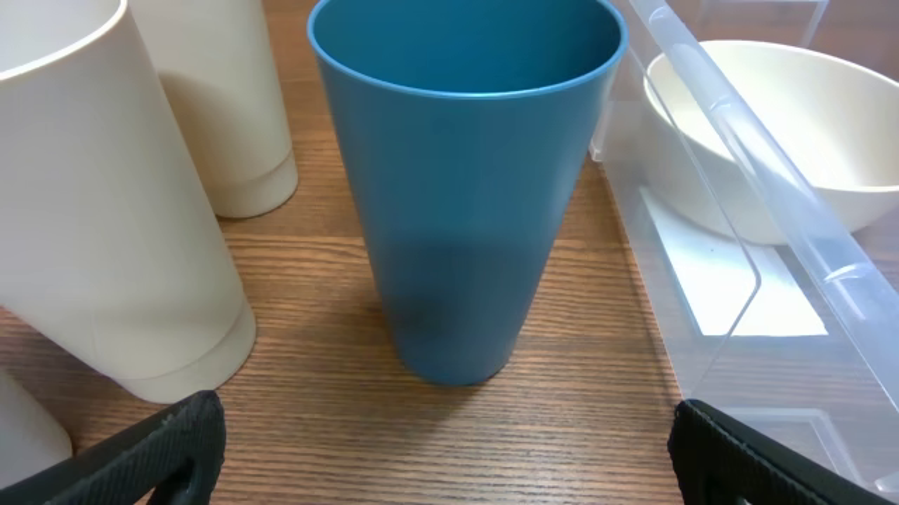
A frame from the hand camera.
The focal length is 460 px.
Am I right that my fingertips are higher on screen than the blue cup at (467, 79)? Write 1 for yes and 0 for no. 0
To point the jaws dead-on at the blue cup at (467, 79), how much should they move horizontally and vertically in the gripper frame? right by 7 mm, up by 55 mm
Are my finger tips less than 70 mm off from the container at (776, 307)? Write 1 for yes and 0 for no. 0
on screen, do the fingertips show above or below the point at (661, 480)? above
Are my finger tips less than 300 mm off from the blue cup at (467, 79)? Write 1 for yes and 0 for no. 1
